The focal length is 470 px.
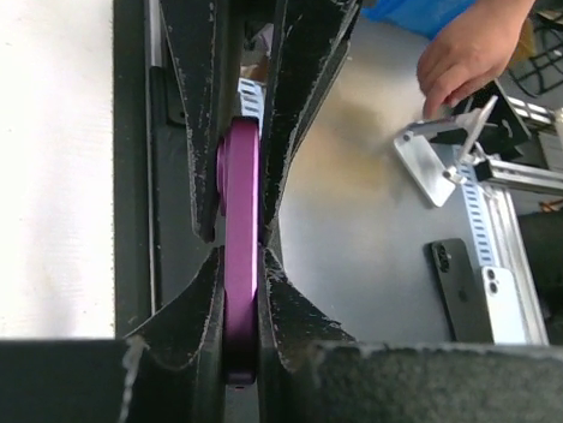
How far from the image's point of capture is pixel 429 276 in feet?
1.987

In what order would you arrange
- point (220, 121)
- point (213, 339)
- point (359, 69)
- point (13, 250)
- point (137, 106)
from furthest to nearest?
1. point (359, 69)
2. point (137, 106)
3. point (13, 250)
4. point (220, 121)
5. point (213, 339)

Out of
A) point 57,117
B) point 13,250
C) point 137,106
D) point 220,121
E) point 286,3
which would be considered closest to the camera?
point 286,3

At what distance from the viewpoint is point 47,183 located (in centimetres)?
36.5

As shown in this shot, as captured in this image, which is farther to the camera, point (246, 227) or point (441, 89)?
point (441, 89)

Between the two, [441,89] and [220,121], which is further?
[441,89]

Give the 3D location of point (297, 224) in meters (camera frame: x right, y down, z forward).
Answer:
(0.016, 0.013, 0.502)

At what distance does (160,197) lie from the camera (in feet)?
1.371

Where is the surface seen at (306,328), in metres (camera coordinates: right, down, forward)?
(0.004, 0.021, 0.084)

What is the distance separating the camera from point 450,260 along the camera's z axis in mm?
627

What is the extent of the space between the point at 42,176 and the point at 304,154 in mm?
280

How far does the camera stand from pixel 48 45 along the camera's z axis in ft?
1.300

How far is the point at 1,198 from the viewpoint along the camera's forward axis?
13.42 inches

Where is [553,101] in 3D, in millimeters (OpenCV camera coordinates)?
(1869, -757, 3339)

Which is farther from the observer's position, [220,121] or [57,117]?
[57,117]

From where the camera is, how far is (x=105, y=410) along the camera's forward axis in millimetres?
32

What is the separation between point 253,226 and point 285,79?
0.128 feet

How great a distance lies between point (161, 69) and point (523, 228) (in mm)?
772

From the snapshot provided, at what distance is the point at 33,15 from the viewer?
39.6 cm

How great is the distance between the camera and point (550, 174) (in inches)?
32.84

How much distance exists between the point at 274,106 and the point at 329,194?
1.377 ft

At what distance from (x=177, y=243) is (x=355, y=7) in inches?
12.85

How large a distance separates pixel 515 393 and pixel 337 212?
1.679 feet
